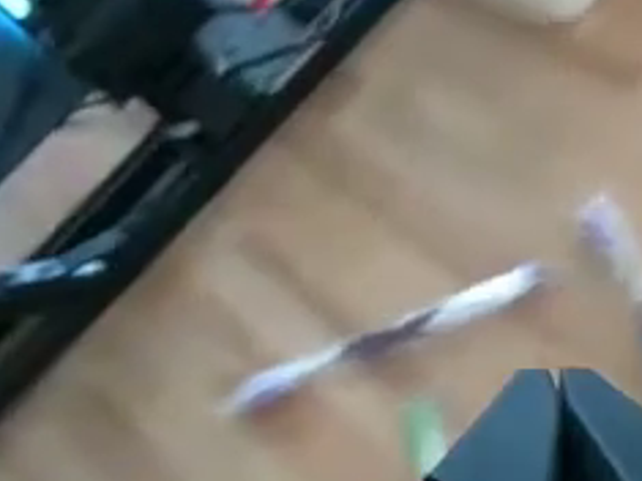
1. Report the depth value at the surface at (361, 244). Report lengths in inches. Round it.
Approx. 21 in.
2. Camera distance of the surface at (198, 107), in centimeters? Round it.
Approx. 59 cm.
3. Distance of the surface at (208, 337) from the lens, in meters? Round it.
Approx. 0.55 m.
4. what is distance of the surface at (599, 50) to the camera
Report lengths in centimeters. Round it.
Approx. 51 cm.
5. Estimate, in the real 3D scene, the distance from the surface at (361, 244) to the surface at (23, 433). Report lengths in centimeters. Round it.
Approx. 24 cm.
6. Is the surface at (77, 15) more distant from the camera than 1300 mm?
No.
